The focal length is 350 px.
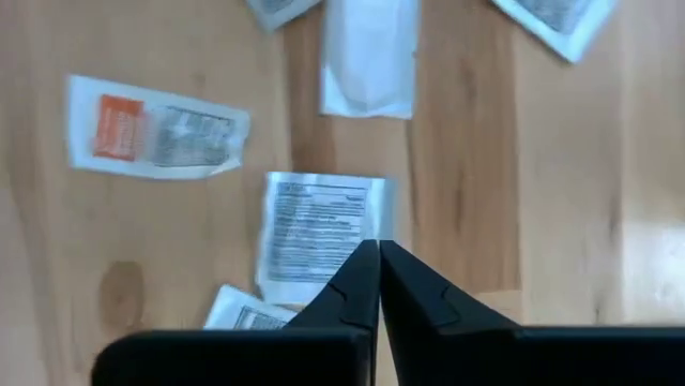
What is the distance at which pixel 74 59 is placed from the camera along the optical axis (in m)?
0.12

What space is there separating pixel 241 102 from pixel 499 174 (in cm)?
10.1

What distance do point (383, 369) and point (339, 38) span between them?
0.13m

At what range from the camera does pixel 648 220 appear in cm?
14.1

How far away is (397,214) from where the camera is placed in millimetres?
133

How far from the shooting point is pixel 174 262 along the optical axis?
12.7 centimetres

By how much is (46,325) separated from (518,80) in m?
0.20

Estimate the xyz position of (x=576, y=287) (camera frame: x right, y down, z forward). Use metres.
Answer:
(0.093, 0.039, 0.140)

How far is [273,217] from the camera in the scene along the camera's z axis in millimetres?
129

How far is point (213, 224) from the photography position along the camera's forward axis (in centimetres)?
12.8

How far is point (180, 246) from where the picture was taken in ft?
0.42

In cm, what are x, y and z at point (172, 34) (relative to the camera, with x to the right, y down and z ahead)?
(-6.3, -5.6, 12.2)

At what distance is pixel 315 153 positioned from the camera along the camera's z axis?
129 mm

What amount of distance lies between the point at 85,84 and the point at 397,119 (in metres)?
0.11

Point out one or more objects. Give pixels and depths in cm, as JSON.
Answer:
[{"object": "white square packet", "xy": [320, 232], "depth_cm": 13.1}, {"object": "orange-printed packet", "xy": [155, 127], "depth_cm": 12.3}, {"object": "pale strip wrapper", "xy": [368, 54], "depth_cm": 12.8}]
